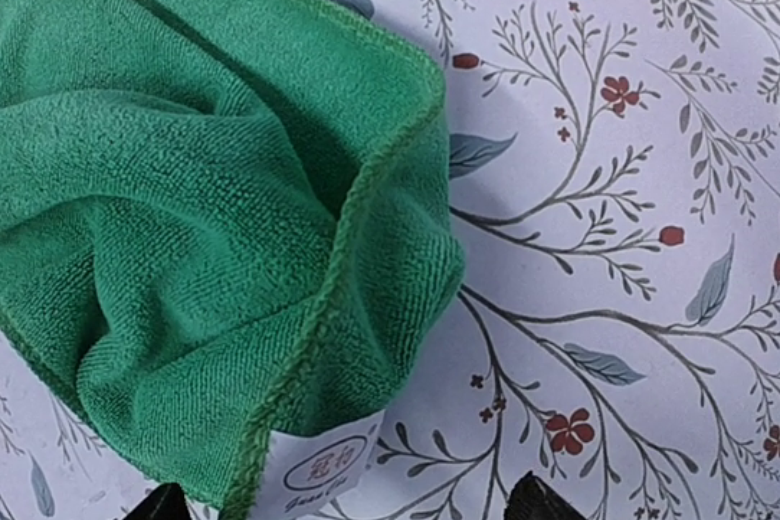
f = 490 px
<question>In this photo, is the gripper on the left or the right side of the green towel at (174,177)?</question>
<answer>Right.</answer>
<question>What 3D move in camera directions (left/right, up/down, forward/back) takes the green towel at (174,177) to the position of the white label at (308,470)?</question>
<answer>3.0 centimeters right, then 6.0 centimeters down, then 1.1 centimeters back.</answer>
